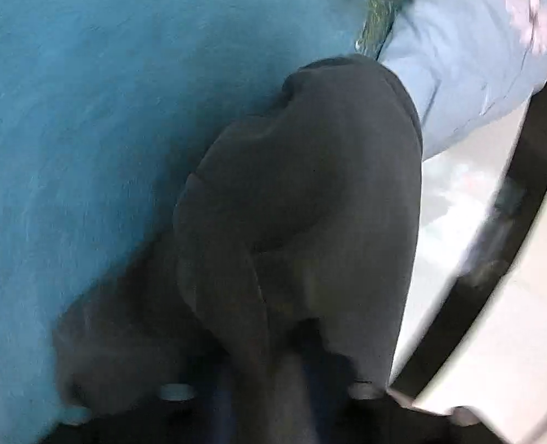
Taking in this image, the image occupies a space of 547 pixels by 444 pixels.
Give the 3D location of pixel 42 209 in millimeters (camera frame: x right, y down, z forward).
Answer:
(-91, -6, 110)

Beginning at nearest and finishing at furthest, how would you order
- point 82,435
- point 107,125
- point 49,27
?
point 82,435, point 49,27, point 107,125

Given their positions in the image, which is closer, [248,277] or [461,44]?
[248,277]

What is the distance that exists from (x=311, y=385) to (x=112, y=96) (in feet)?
0.422

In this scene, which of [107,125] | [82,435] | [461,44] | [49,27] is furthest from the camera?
[461,44]

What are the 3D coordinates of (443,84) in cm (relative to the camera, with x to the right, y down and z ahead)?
(28.3, -23.2, 47.9)

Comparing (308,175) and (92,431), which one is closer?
(92,431)

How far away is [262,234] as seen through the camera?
120 mm

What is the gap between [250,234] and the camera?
120 mm

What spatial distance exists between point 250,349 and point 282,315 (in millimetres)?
17

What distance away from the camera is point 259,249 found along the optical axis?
0.385ft

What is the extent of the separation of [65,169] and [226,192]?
0.218 ft

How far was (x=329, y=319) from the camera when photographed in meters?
0.118

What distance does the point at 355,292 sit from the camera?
4.92 inches

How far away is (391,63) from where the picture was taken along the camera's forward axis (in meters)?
0.457

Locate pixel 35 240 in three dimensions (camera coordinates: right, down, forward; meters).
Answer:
(-0.095, 0.006, 0.111)

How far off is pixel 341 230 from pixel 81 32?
12.2 cm

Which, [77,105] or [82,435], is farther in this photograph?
[77,105]

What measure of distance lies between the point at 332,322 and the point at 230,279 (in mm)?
41

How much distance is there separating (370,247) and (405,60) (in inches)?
17.74

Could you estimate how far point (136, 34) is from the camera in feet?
0.384

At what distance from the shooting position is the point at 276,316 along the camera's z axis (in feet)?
0.362

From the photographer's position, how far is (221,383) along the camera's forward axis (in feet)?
0.273
